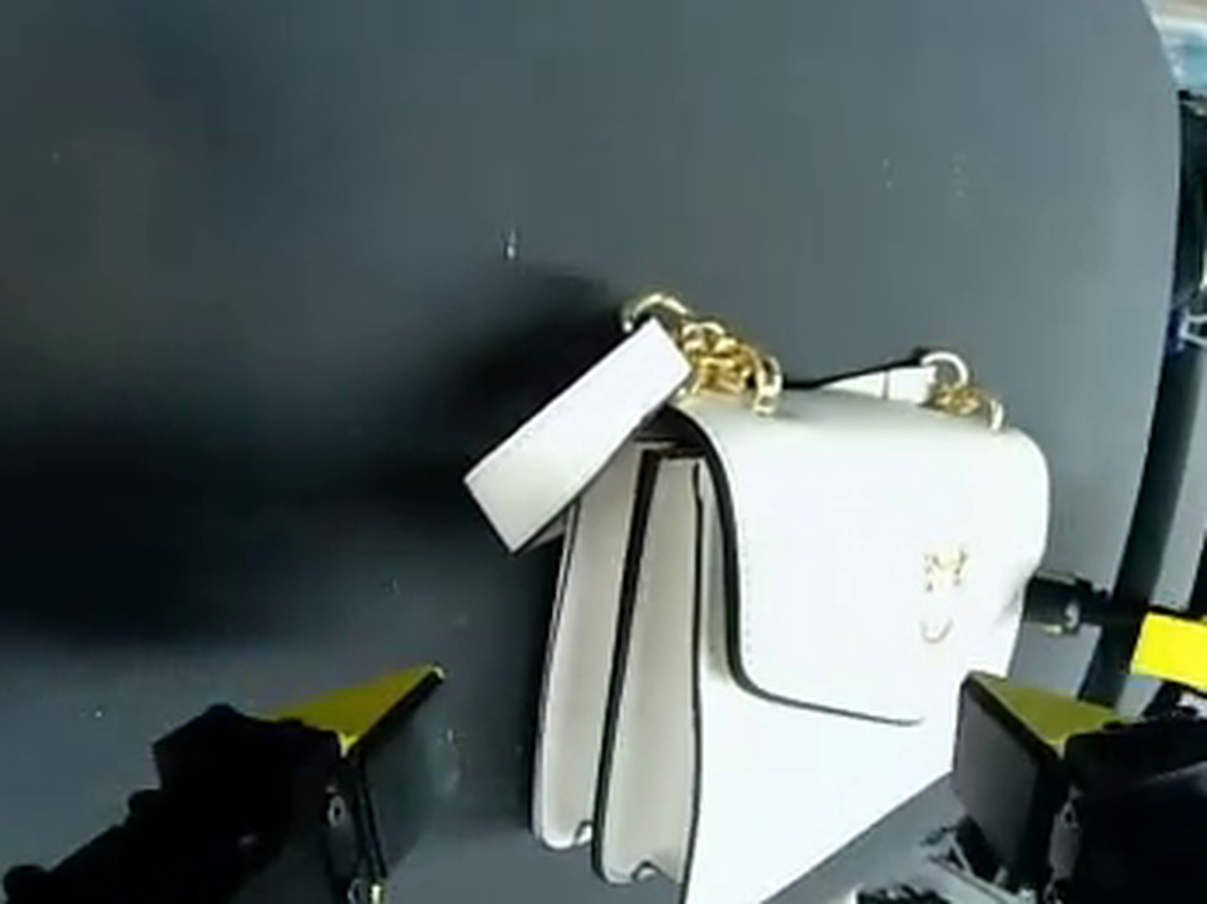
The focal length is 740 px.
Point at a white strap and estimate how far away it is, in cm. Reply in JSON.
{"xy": [551, 457], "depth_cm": 14.6}
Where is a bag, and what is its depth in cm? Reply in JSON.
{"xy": [798, 561], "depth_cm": 16.2}
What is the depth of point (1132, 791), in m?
0.067
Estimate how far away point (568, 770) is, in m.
0.194
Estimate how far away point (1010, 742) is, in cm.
9.3
